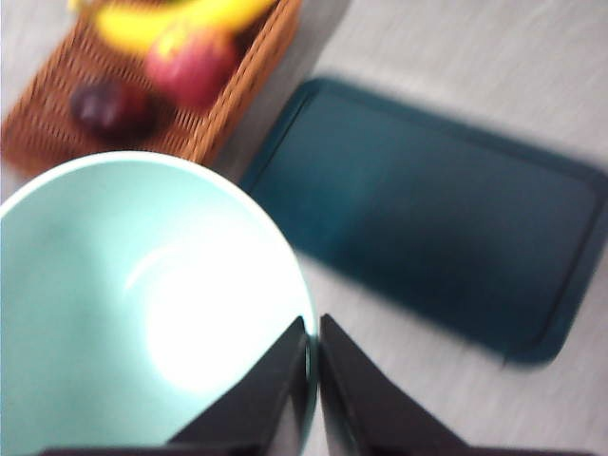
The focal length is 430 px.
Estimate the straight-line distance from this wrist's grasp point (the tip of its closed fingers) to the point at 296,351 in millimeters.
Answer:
26

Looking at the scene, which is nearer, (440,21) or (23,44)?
(440,21)

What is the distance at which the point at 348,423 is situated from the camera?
79mm

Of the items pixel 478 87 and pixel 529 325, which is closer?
pixel 529 325

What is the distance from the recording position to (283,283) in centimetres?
15.7

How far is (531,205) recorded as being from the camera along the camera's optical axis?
0.311m

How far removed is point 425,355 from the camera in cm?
29.8

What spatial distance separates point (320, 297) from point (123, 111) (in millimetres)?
230

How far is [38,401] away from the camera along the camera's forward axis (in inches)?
5.93

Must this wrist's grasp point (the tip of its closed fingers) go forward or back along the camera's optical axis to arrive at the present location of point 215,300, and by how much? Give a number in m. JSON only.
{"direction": "forward", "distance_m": 0.048}

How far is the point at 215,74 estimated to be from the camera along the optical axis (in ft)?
1.116

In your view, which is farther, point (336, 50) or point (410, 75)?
point (336, 50)

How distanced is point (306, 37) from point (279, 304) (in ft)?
1.055

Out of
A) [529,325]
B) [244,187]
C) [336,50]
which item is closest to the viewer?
[529,325]

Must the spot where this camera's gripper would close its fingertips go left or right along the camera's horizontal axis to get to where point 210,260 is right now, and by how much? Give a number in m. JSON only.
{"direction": "left", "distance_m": 0.041}

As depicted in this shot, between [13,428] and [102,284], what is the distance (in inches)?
2.18

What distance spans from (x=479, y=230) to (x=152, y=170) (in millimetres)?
249

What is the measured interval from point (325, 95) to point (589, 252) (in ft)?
0.776

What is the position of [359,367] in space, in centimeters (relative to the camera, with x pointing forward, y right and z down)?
(9.0, 1.0, 3.0)

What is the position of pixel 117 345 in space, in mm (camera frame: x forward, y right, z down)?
(172, -77, 47)

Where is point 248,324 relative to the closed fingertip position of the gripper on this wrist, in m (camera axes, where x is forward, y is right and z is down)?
(0.044, -0.026, 0.008)

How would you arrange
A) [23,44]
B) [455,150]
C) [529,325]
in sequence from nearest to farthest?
[529,325] < [455,150] < [23,44]

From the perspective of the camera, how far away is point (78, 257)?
0.531ft

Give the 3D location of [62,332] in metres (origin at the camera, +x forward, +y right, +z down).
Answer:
(0.163, -0.094, 0.040)

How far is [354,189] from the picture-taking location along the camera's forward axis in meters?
0.344

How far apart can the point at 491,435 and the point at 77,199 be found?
0.899ft

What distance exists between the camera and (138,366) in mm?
172
